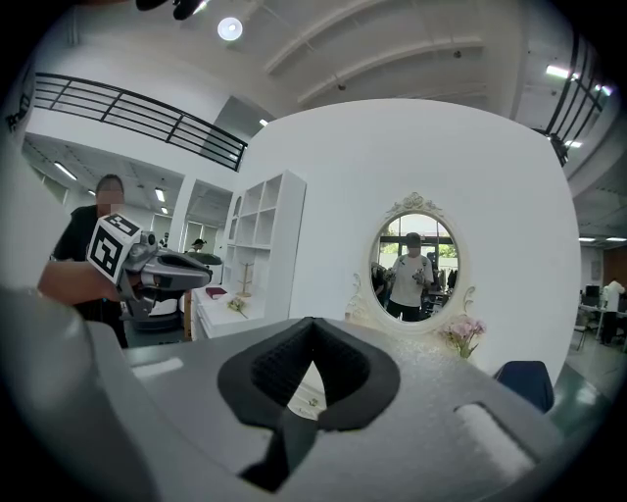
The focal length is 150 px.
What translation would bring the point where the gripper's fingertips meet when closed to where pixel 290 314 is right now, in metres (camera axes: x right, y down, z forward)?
(-0.186, 0.495, 1.055)

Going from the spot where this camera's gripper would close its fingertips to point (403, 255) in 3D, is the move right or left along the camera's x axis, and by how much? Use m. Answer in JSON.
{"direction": "right", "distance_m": 0.476}

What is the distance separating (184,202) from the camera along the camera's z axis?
80.21 inches

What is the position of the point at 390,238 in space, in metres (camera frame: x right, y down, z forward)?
(0.421, -0.052, 0.760)

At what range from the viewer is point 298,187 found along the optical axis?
3.893 feet

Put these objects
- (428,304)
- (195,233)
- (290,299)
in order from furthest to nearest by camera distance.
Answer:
1. (195,233)
2. (290,299)
3. (428,304)

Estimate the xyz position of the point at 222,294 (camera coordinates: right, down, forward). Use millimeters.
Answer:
(-796, 407, 1150)

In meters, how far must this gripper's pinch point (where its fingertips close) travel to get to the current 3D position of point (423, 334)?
0.77

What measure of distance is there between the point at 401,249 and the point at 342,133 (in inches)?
42.52

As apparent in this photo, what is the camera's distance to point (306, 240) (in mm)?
1164

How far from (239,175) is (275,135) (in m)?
1.17

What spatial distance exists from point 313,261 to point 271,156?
1654 mm

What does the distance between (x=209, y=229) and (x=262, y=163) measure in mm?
2909

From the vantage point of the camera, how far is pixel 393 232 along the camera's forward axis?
0.75m

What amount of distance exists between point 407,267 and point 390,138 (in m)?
0.85

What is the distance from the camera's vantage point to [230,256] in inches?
61.72

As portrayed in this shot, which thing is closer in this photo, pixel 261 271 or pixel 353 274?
pixel 353 274

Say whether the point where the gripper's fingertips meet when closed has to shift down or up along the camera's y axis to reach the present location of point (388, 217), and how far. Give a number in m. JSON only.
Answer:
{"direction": "up", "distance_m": 0.221}

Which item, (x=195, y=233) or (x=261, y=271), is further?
(x=195, y=233)

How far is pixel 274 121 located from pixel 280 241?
2452 mm

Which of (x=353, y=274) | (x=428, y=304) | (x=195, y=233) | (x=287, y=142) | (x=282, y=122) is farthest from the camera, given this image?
(x=195, y=233)

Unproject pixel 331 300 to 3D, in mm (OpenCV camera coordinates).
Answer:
(117, 344, 939)

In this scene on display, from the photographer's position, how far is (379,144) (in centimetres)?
85.4

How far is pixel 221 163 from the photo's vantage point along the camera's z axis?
2.56 meters

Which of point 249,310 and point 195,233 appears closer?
point 249,310

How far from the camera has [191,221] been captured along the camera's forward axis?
3.41 meters

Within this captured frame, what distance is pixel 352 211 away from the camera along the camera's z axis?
3.065 feet
